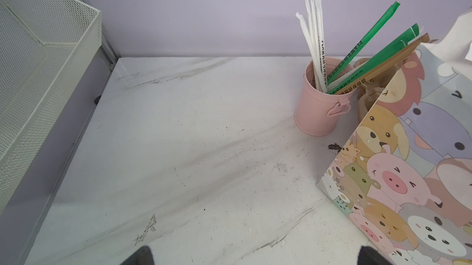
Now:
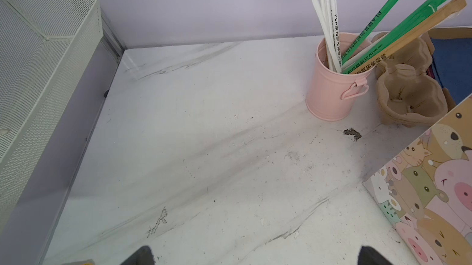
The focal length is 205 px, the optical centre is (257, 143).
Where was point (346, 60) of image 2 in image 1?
[331, 81]
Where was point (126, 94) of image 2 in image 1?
[118, 102]
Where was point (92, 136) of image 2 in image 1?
[80, 142]
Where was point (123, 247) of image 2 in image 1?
[109, 255]
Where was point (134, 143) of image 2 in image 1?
[125, 150]
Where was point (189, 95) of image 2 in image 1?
[182, 105]
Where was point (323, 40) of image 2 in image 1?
[311, 62]
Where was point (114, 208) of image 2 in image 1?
[101, 215]
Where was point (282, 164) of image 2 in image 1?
[270, 175]
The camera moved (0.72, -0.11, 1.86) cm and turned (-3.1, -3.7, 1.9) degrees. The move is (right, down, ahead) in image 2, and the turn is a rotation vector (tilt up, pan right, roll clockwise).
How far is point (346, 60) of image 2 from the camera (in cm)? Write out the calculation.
Match in image 1: (331, 81)
Lens distortion: small, but non-square pixels can throw off triangulation
Depth by eye ≈ 35.4 cm
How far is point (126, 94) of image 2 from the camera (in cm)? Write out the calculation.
Match in image 1: (118, 102)
Lens distortion: small
With the camera's turn undone = (118, 102) rotated by (3.1, 3.7, -1.9) degrees = (134, 97)
Parallax in x = 134 - 126 = 8 px, too small to triangulate
Depth by eye ≈ 46.4 cm
